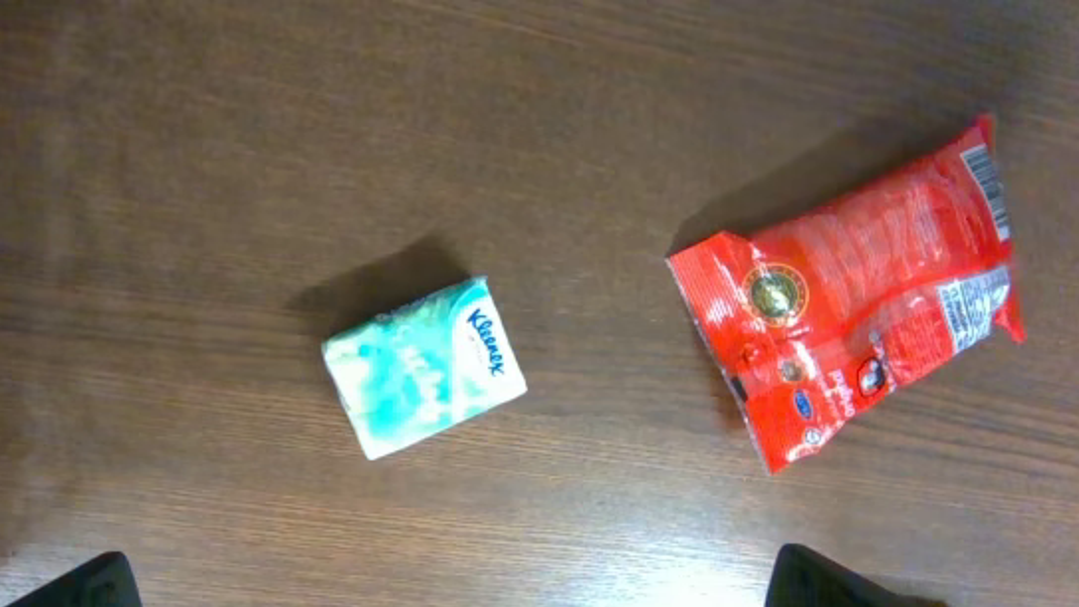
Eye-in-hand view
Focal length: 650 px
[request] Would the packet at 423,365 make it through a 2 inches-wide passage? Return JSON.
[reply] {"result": false}
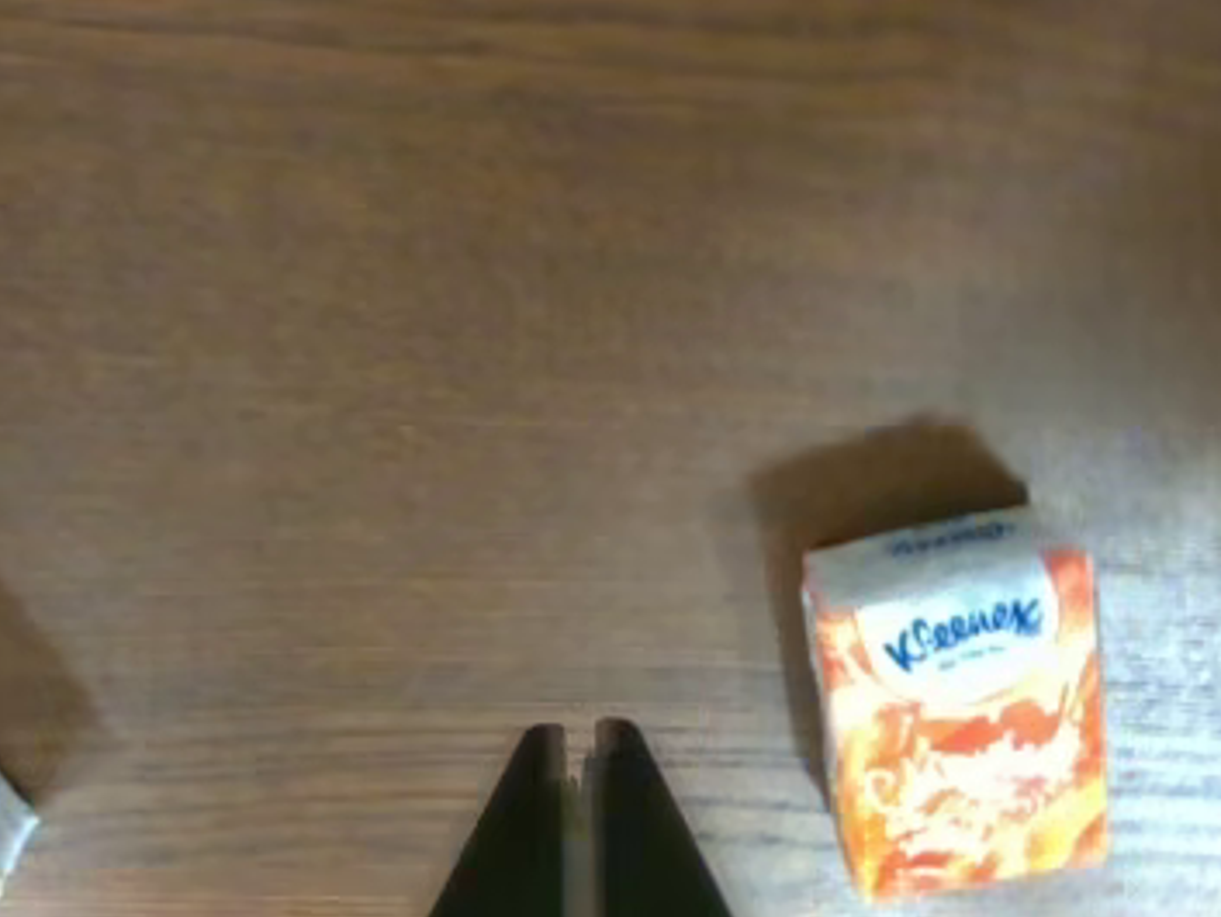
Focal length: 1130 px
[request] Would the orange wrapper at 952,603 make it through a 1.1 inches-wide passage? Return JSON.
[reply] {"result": false}
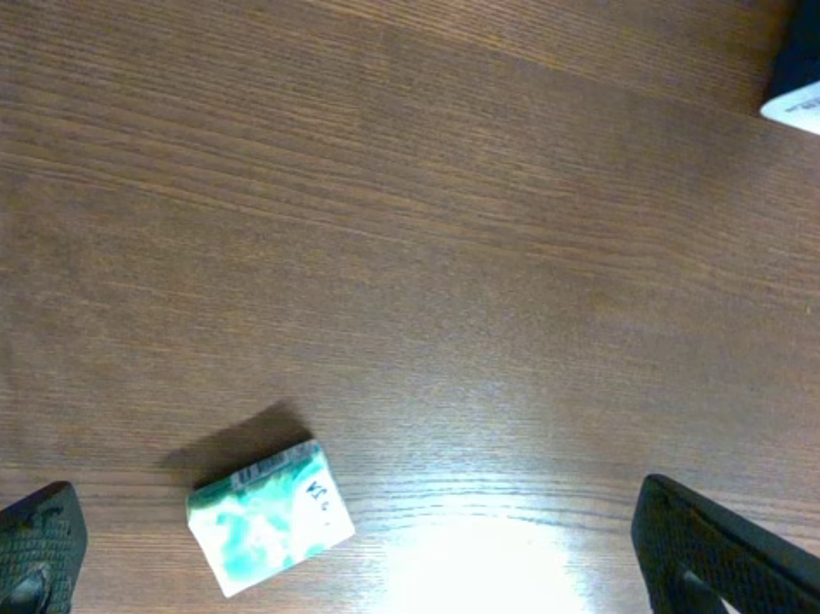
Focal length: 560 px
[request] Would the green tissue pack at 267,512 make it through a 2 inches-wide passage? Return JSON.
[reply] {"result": false}
